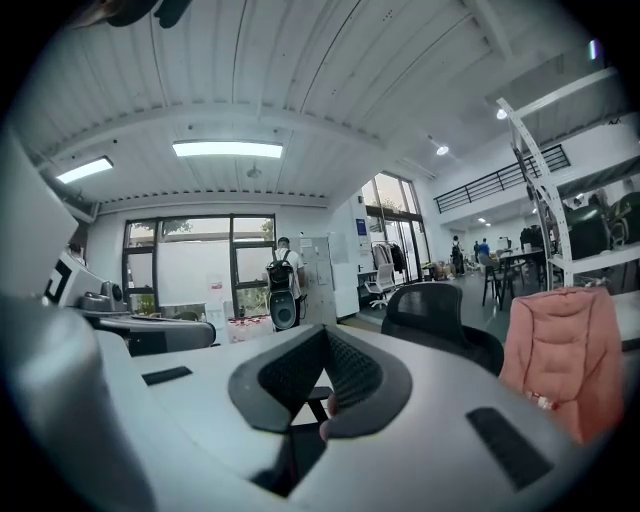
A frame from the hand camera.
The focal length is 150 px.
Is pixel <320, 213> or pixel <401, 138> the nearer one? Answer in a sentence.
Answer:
Comparing how far pixel <320, 213> and pixel <401, 138> are from the camera, the nearer is pixel <401, 138>.
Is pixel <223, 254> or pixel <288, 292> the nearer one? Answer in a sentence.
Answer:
Comparing how far pixel <223, 254> and pixel <288, 292> are from the camera, the nearer is pixel <288, 292>.
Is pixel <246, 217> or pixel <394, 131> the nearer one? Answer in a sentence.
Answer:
Comparing how far pixel <246, 217> and pixel <394, 131> are from the camera, the nearer is pixel <394, 131>.
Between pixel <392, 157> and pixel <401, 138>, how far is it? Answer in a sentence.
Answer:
Measured point to point, pixel <401, 138> and pixel <392, 157> are 0.30 m apart.
